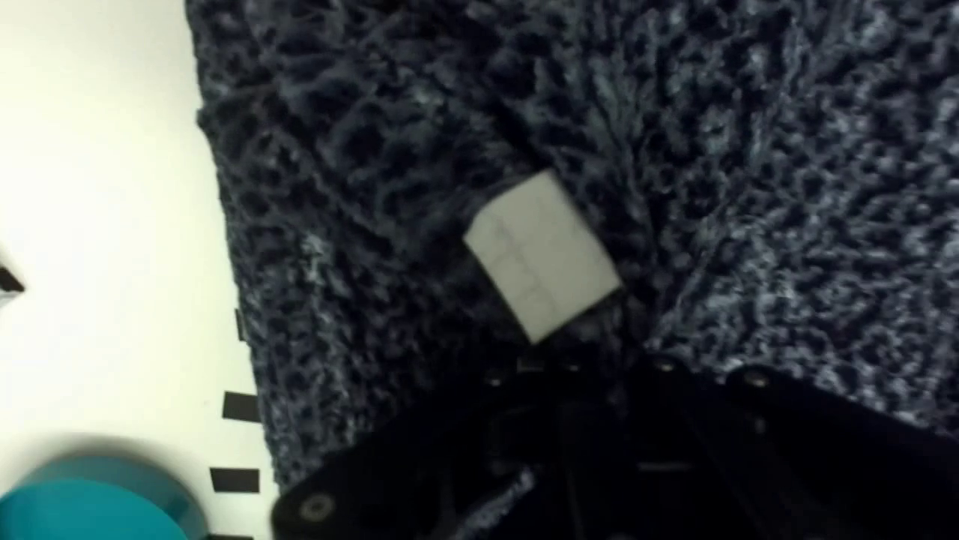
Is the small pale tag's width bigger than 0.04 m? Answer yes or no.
No
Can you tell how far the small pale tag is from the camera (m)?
0.145 m
